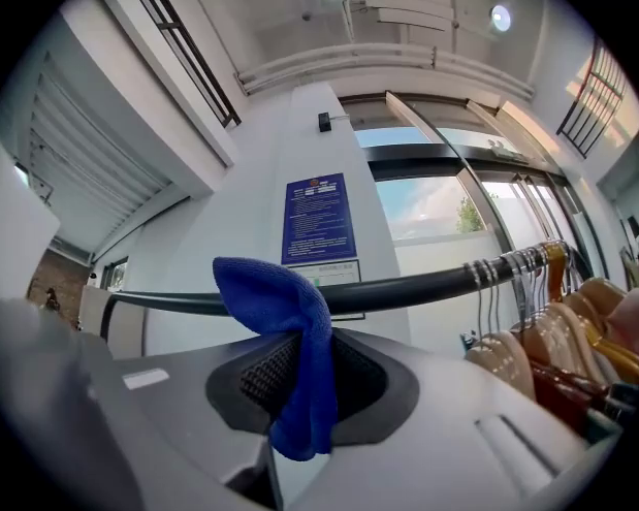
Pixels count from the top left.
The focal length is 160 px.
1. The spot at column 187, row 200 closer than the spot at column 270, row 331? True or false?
False.
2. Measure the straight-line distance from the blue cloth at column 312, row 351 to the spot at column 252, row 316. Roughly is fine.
Approx. 0.05 m.
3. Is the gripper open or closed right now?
It is closed on a piece of cloth.
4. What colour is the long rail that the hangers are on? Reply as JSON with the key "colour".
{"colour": "black"}
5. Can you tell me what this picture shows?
A gripper holds a blue cloth by a black clothes rail with hangers on it, in a bright white room with tall windows and a blue sign on the wall.
